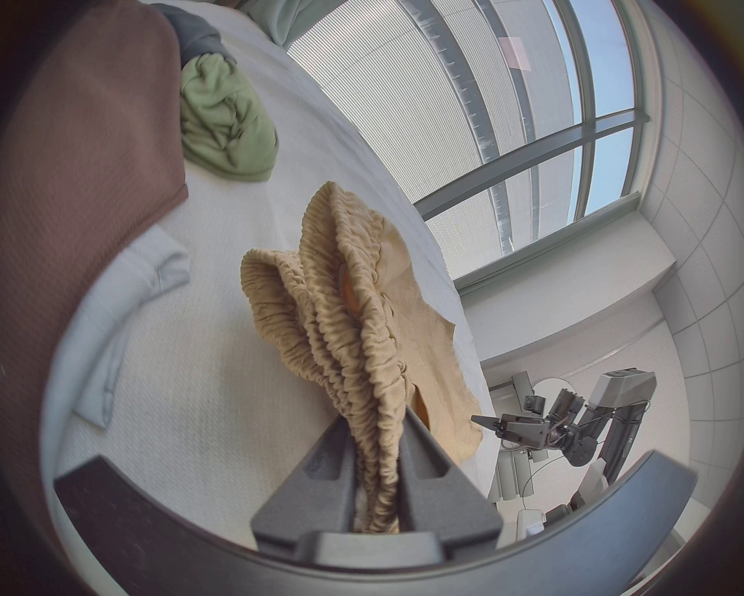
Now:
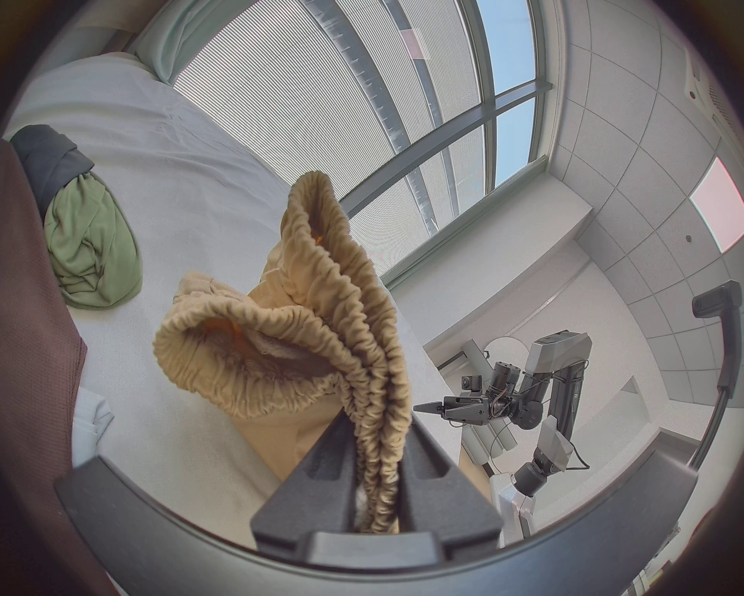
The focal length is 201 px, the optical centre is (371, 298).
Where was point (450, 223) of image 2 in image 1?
[528, 245]
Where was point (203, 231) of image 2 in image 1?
[328, 167]
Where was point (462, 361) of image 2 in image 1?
[509, 391]
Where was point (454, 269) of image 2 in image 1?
[524, 294]
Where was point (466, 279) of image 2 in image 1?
[535, 306]
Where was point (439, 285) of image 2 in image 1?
[506, 307]
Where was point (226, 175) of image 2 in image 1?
[340, 138]
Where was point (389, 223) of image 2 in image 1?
[469, 231]
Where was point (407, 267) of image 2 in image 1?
[476, 280]
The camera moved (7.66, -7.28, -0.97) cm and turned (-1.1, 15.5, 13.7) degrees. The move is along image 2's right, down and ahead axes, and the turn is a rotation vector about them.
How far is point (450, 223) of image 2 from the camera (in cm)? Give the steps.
Match in image 1: (528, 245)
Lens distortion: too large to triangulate
Depth by eye ≈ 205.8 cm
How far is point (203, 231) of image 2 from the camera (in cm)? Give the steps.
Match in image 1: (328, 167)
Lens distortion: too large to triangulate
Depth by eye ≈ 24.4 cm
